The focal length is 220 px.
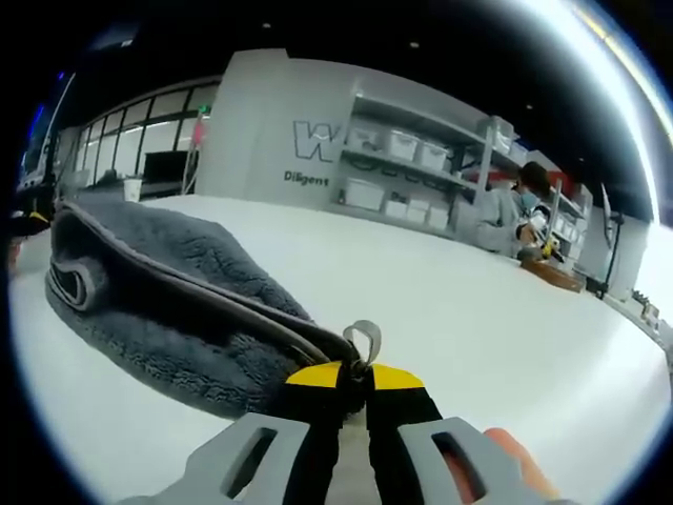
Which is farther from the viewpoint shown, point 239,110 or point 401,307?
point 239,110

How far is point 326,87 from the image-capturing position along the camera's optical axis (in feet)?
6.929

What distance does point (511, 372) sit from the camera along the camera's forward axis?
143 millimetres

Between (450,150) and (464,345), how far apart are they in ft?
9.984

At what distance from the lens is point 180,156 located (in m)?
2.335

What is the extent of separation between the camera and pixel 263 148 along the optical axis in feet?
7.485

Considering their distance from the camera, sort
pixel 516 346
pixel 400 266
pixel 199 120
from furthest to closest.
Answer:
pixel 199 120 > pixel 400 266 > pixel 516 346

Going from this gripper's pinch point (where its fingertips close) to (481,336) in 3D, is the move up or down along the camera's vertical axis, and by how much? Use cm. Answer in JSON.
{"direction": "down", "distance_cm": 2.5}

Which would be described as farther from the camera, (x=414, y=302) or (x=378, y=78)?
(x=378, y=78)

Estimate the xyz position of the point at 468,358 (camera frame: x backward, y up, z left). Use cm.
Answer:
(-16.3, -8.5, -10.5)

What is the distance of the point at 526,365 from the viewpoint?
153 millimetres

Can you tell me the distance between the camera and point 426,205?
2.335 meters

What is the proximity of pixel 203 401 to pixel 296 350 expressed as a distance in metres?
0.059

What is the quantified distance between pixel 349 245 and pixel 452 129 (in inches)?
89.25

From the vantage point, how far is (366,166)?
8.145 feet

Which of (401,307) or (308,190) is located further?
(308,190)

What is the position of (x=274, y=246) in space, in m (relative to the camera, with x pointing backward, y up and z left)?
(-0.354, 0.026, 0.123)

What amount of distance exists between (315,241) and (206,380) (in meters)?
0.373

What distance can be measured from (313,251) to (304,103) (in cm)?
266.6

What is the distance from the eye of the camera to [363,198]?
87.98 inches

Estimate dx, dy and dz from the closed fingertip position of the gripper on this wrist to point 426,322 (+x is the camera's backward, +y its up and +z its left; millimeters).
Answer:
(-89, -7, -69)

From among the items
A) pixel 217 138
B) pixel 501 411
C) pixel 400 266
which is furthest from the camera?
pixel 217 138

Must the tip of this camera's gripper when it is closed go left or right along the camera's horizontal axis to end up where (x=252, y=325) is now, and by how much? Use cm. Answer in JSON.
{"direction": "left", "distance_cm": 6.2}

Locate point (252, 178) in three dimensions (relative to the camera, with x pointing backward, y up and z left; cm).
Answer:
(-237.9, 102.1, 117.0)

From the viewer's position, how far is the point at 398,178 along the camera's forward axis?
2.564 m

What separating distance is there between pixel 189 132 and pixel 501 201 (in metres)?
4.138

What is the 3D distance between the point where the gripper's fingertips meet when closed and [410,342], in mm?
66
